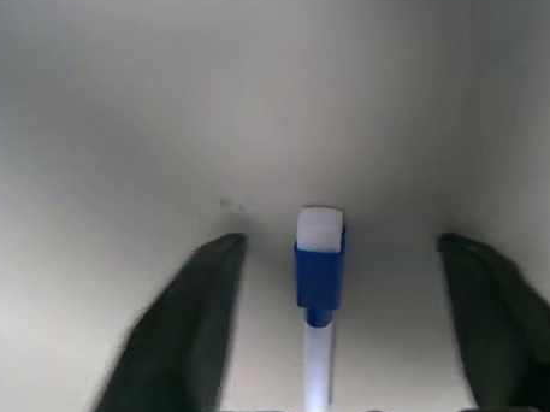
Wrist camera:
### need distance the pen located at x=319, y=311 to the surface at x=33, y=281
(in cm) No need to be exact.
Roughly 10 cm.

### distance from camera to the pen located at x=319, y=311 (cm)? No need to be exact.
Roughly 14 cm.

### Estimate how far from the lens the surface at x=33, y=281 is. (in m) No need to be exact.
Roughly 0.17 m.

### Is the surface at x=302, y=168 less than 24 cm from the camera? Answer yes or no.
Yes.

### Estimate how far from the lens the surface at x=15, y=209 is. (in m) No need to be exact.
Roughly 0.14 m.

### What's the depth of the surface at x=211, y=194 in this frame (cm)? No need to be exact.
Roughly 12 cm.

